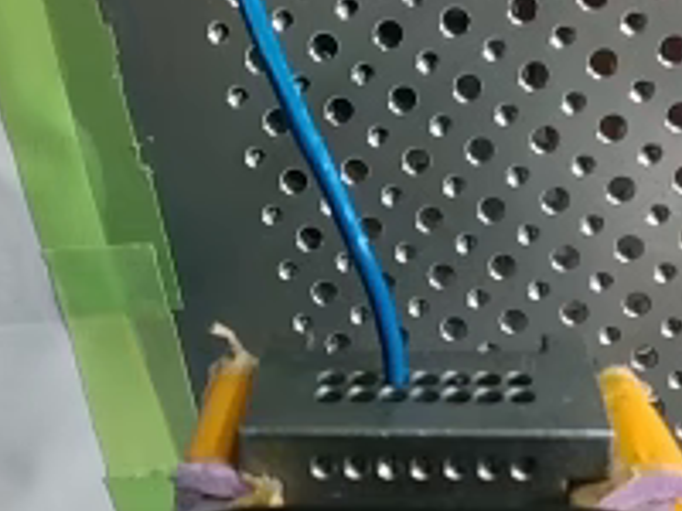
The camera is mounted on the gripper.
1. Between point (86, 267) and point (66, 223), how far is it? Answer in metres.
0.016 m
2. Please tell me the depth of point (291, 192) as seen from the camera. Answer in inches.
12.9 in
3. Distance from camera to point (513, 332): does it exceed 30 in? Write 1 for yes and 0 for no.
0
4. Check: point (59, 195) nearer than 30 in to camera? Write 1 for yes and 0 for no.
1
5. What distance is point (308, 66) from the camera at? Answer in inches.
12.1 in
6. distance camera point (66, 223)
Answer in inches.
13.2 in
